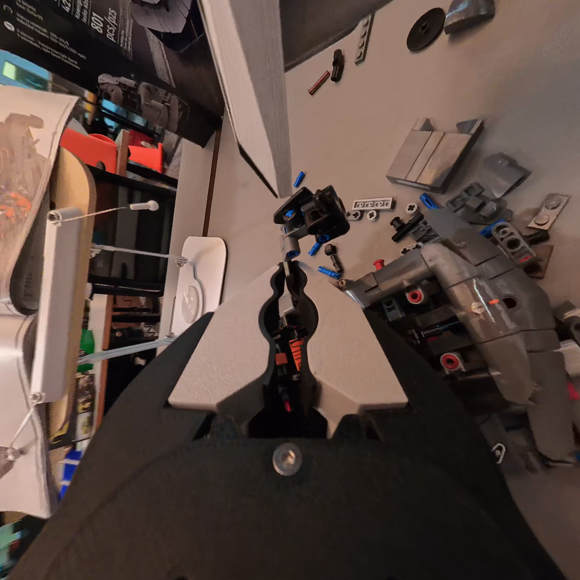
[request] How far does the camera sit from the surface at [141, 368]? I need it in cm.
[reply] I'd say 194.6 cm.
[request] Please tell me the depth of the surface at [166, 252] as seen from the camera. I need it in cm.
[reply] About 118.2 cm.
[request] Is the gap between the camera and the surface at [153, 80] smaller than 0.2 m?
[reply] No
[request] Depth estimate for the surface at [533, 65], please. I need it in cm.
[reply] Looks like 12.8 cm.
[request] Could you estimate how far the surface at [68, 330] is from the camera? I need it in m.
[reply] The surface at [68, 330] sits about 0.268 m away.
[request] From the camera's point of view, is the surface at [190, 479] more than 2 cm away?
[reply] Yes
